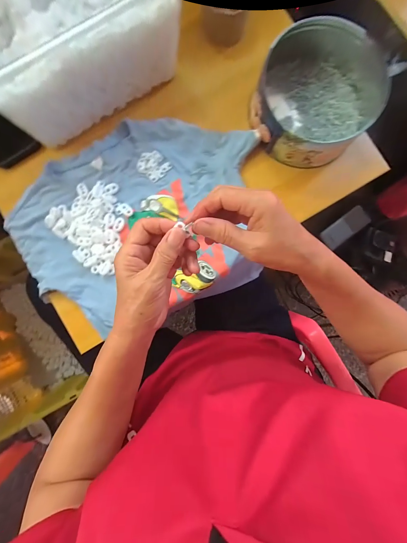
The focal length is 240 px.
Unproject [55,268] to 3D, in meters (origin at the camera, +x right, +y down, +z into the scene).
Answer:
(-0.229, -0.005, 0.367)

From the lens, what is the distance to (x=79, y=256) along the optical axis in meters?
0.368

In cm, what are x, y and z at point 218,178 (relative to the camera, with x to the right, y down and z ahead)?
(2.5, -15.4, 39.1)

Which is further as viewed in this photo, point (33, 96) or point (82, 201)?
point (82, 201)

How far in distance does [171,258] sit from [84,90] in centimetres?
28.9

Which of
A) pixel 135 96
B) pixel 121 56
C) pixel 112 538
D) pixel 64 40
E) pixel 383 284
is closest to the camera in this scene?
pixel 112 538

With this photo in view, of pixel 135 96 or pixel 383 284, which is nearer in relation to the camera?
pixel 135 96

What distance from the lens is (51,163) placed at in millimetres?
374

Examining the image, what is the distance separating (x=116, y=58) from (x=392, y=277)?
0.726 meters

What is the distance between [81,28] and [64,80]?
63mm

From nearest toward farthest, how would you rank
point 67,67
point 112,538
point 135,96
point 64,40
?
point 112,538 → point 64,40 → point 67,67 → point 135,96

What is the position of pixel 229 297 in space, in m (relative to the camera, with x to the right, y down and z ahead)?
(0.057, 0.057, 0.513)

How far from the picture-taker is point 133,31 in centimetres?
30.0

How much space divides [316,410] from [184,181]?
1.153 ft

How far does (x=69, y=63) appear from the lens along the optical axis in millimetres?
287

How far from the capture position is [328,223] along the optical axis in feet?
1.844

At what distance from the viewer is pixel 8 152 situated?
0.371 metres

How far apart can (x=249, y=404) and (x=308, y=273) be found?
0.141 m

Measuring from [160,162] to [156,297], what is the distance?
0.840 ft

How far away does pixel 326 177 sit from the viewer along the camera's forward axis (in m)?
0.419

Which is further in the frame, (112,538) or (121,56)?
(121,56)

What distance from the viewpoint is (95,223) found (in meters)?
0.372

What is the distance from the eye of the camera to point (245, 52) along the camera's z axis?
1.330ft
